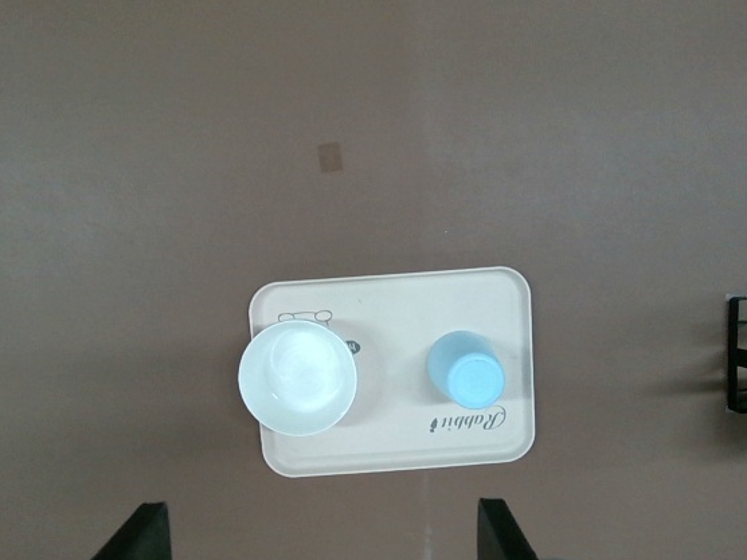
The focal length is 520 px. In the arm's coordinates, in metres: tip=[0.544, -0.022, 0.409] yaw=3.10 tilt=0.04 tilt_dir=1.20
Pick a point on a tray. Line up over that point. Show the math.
Tray: pixel (401, 425)
Going straight down, the gripper lands at: (354, 323)
Offset right in the picture ≈ 0.049 m
Offset up in the picture ≈ -0.116 m
Picture right, in the arm's axes = (cos(yaw), sin(yaw)) = (cos(3.10), sin(3.10)) = (-0.999, 0.042)
Picture up, in the arm's axes = (-sin(yaw), cos(yaw)) = (-0.042, -0.999)
Move = offset right × picture right + offset up × picture up = 0.049 × (-0.999, 0.042) + (-0.116) × (-0.042, -0.999) = (-0.044, 0.118) m
New position = tip + move = (0.544, -0.022) + (-0.044, 0.118) = (0.500, 0.096) m
Length of the move = √((-0.044)² + 0.118²) = 0.126 m
Lined up already (within 0.02 m)? 0.126 ≥ 0.02, so no
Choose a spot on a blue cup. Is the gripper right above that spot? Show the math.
Blue cup: pixel (464, 367)
Going straight down, the gripper lands at: (354, 323)
Offset right in the picture ≈ 0.100 m
Offset up in the picture ≈ -0.027 m
Picture right, in the arm's axes = (cos(yaw), sin(yaw)) = (cos(3.10), sin(3.10)) = (-0.999, 0.042)
Picture up, in the arm's axes = (-sin(yaw), cos(yaw)) = (-0.042, -0.999)
Move = offset right × picture right + offset up × picture up = 0.100 × (-0.999, 0.042) + (-0.027) × (-0.042, -0.999) = (-0.099, 0.031) m
New position = tip + move = (0.544, -0.022) + (-0.099, 0.031) = (0.445, 0.009) m
Length of the move = √((-0.099)² + 0.031²) = 0.104 m
Lined up (within 0.02 m)? 0.104 ≥ 0.02, so no
